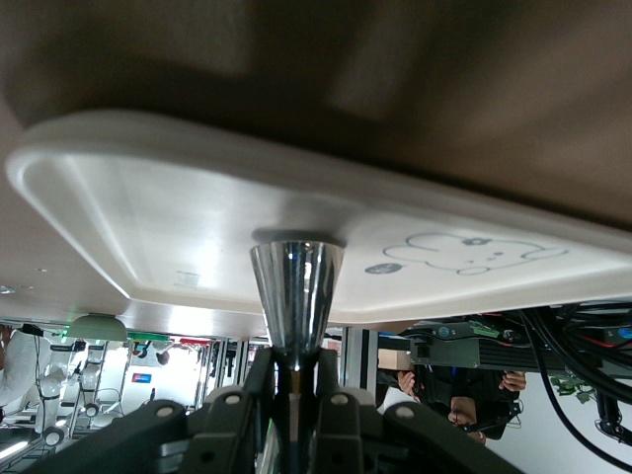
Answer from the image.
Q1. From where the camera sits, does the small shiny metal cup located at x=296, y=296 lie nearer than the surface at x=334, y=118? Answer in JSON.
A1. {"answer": false}

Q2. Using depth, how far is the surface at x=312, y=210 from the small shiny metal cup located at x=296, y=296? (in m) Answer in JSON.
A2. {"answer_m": 0.038}

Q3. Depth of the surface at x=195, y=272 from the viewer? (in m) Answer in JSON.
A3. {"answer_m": 0.234}

